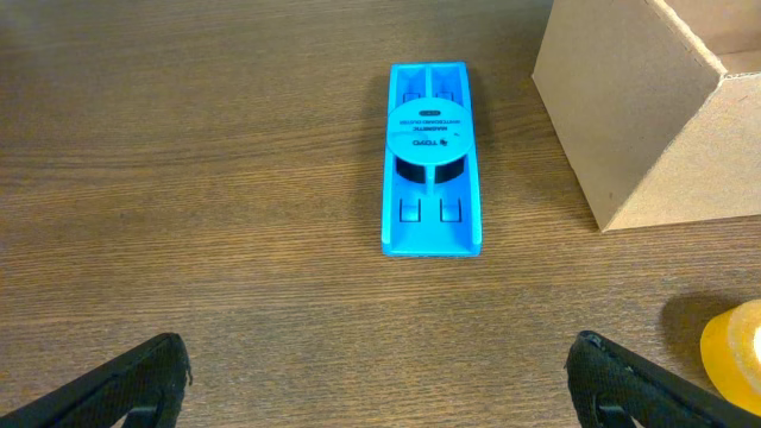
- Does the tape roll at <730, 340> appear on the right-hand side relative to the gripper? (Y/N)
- Y
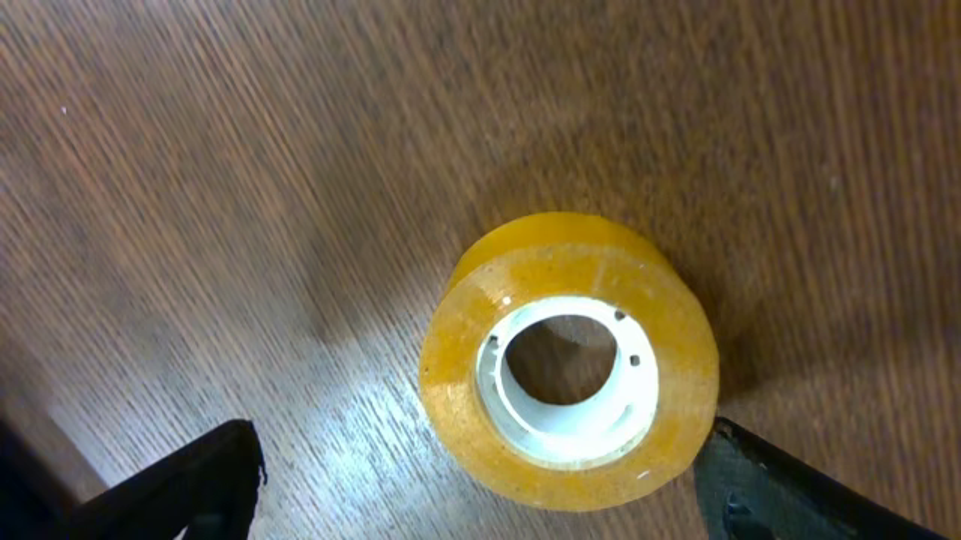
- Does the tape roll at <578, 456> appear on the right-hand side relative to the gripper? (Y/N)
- Y
